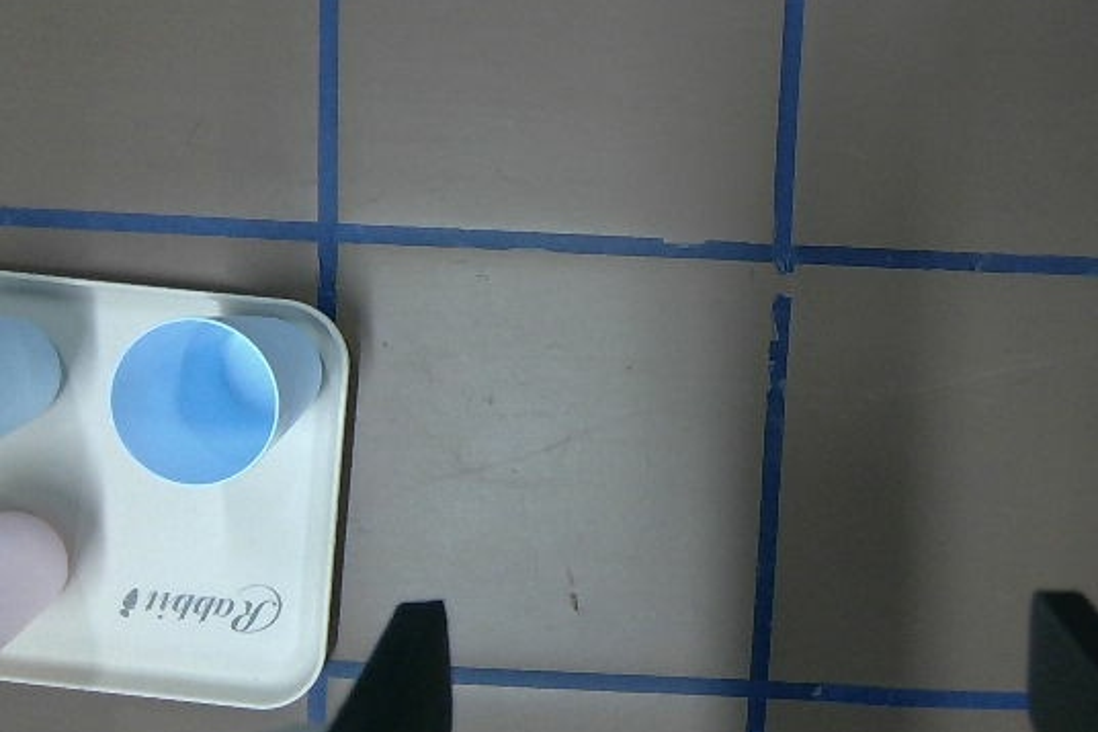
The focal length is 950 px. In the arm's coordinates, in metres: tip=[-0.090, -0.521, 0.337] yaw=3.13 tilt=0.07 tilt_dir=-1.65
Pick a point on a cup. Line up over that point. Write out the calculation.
Cup: at (207, 392)
Going straight down, the gripper lands at: (687, 355)
Gap right in the image ≈ -0.245 m
Gap up in the image ≈ -0.011 m
Image right, in the arm's axes = (cos(yaw), sin(yaw)) = (cos(3.13), sin(3.13)) = (-1.000, 0.012)
Image up, in the arm's axes = (-sin(yaw), cos(yaw)) = (-0.012, -1.000)
Move = gap right × image right + gap up × image up = -0.245 × (-1.000, 0.012) + (-0.011) × (-0.012, -1.000) = (0.245, 0.008) m
Goal = tip + move = (-0.090, -0.521) + (0.245, 0.008) = (0.155, -0.513) m
Length of the move = √(0.245² + 0.008²) = 0.245 m
Already lined up (within 0.02 m)? 0.245 ≥ 0.02, so no
